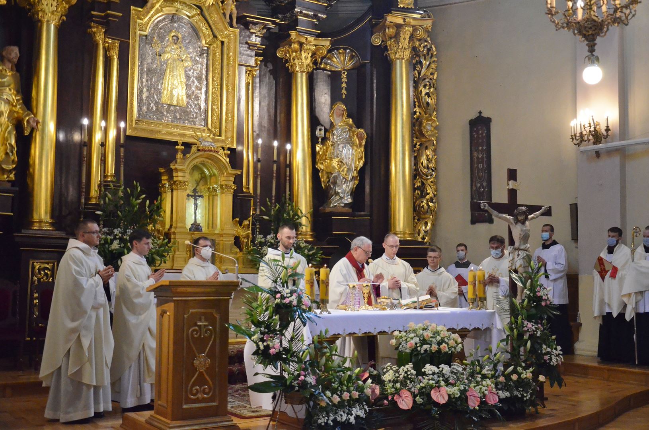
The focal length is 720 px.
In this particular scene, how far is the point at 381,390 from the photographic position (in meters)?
5.67

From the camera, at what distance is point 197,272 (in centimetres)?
739

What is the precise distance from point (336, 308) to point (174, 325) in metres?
2.02

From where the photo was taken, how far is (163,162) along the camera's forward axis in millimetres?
10266

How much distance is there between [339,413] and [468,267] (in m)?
5.70

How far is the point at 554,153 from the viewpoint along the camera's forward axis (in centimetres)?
1100

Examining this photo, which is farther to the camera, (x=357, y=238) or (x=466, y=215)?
(x=466, y=215)

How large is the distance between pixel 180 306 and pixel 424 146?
7782 mm

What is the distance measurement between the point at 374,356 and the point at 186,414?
2.47m

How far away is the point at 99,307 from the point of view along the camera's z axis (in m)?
6.11

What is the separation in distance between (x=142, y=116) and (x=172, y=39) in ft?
4.07

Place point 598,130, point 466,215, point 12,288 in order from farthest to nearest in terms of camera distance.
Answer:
1. point 466,215
2. point 598,130
3. point 12,288

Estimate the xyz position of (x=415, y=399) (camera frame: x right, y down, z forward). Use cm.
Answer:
(70, 143, 558)

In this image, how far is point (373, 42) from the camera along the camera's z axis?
11.7 m

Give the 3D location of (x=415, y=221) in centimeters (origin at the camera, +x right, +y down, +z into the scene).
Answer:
(152, 11, 1203)

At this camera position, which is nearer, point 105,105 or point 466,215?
point 105,105

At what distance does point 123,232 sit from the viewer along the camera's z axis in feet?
28.7

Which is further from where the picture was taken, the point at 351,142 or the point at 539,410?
the point at 351,142

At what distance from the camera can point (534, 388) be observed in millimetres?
6246

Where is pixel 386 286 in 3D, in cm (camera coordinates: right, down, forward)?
(63, 72, 726)

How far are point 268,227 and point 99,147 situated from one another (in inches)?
110

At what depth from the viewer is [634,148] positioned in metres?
10.1

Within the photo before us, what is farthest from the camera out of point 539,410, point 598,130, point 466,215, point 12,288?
point 466,215
